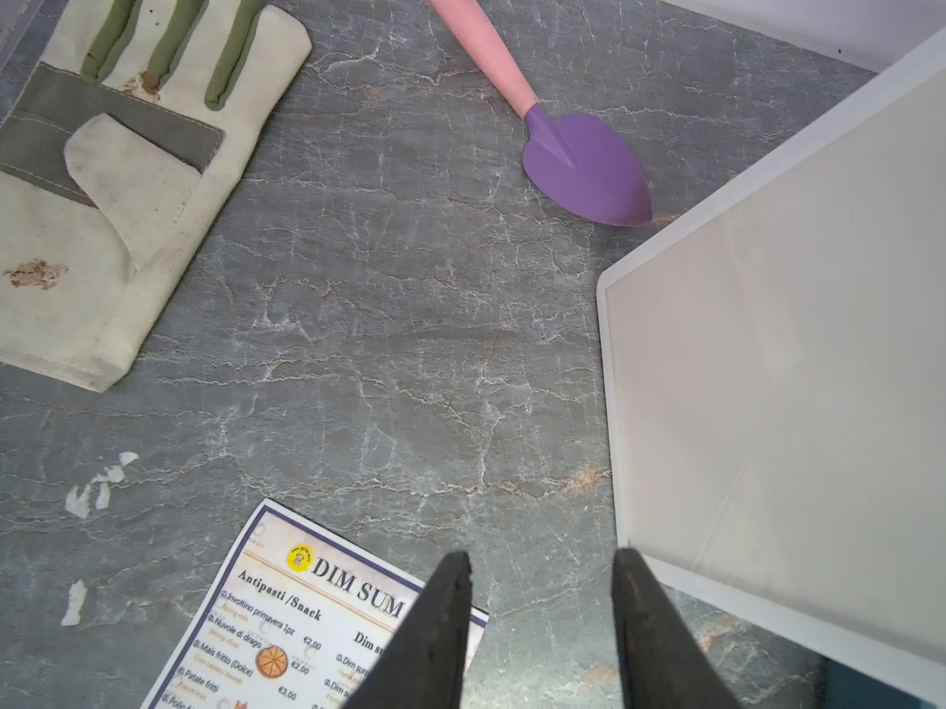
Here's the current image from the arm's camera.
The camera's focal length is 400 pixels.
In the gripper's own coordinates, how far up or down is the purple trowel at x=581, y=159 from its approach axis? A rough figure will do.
Move 7 cm up.

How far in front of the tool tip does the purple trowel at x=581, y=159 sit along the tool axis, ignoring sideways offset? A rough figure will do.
The purple trowel at x=581, y=159: 25 cm.

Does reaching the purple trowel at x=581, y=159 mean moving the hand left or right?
Pretty sure it's right.

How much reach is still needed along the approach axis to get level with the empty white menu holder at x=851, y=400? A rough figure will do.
5 cm along the approach axis.

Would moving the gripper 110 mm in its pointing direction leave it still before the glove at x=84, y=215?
Yep.

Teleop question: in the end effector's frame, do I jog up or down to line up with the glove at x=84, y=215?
Move up.

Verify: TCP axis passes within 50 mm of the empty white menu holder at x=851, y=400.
Nope.

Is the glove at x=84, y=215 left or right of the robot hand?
Left.

